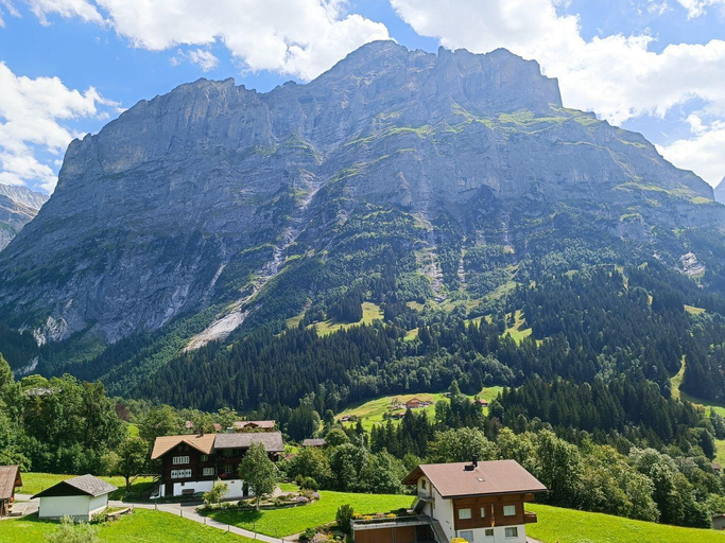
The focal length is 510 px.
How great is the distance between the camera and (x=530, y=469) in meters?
77.2

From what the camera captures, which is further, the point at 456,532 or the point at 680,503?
the point at 680,503

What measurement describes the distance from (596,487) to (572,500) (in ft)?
12.4

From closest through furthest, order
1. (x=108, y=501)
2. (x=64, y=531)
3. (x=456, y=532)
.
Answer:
(x=64, y=531) → (x=456, y=532) → (x=108, y=501)

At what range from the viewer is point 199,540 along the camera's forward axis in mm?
54288

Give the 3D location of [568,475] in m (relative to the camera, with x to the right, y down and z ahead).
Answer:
(29.84, 29.79, 73.94)

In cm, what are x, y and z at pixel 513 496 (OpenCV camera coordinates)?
(1559, 2344, 5281)

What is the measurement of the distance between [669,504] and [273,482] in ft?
199

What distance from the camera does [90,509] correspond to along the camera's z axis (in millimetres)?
58764

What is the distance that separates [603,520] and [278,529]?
38.1 m

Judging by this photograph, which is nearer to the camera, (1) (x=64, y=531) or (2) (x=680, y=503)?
(1) (x=64, y=531)

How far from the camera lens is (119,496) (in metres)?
76.3

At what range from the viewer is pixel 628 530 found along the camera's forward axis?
185ft

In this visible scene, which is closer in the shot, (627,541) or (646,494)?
(627,541)

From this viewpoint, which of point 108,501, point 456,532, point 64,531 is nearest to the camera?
point 64,531

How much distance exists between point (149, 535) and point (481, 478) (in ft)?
116

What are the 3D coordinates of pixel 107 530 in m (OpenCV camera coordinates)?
(-26.44, 27.12, 53.73)

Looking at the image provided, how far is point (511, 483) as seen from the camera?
5307cm

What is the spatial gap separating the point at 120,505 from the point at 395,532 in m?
37.5

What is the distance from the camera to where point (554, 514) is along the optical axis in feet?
202

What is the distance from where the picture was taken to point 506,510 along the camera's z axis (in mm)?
52633

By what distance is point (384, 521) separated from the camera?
2198 inches

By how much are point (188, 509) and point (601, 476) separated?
58.6 metres
